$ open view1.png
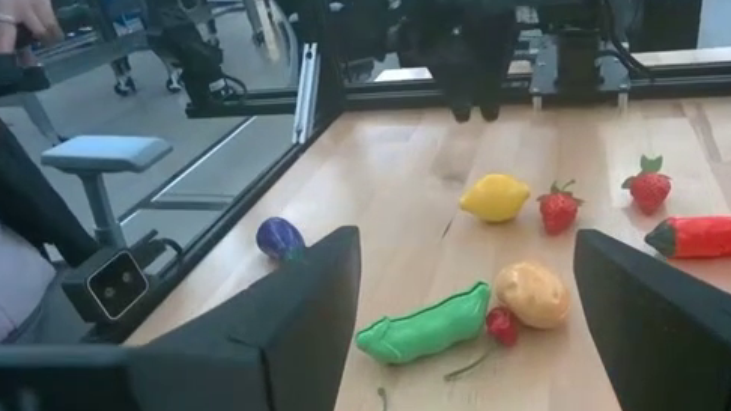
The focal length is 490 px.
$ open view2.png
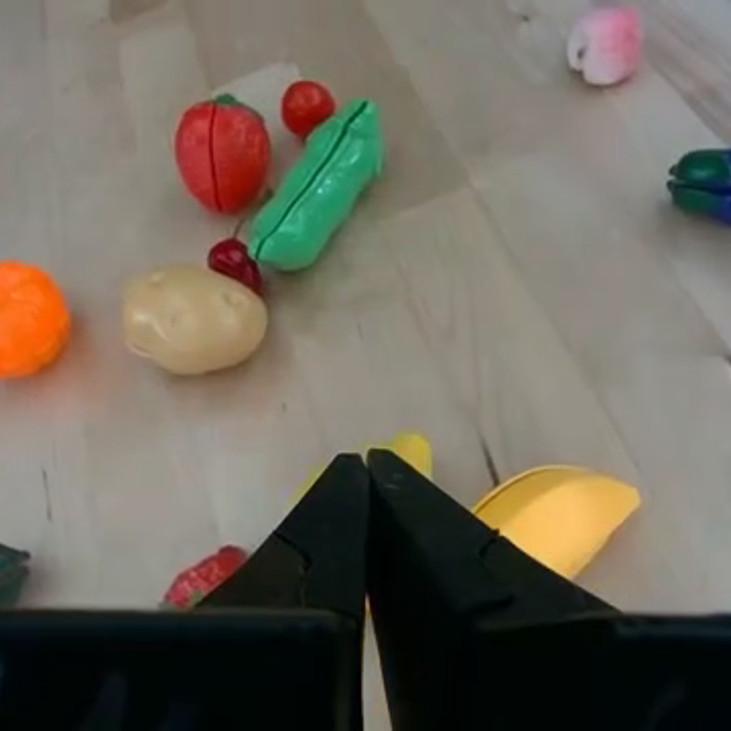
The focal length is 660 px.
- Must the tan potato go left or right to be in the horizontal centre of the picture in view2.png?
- Right.
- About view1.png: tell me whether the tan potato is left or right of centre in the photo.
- Right.
